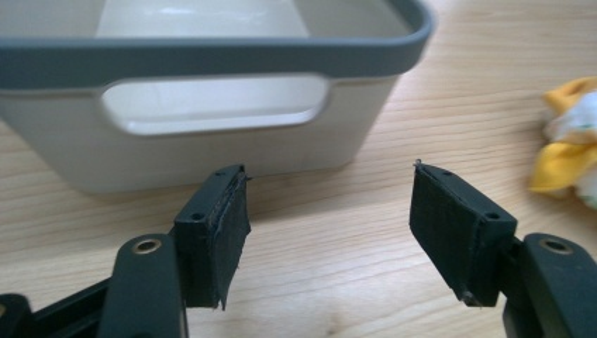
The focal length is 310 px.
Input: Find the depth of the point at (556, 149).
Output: 19 centimetres
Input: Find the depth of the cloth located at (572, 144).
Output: 18 centimetres
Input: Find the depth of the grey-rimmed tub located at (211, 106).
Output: 22 centimetres
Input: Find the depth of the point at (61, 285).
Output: 13 centimetres
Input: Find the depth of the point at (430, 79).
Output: 27 centimetres
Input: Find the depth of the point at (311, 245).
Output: 16 centimetres
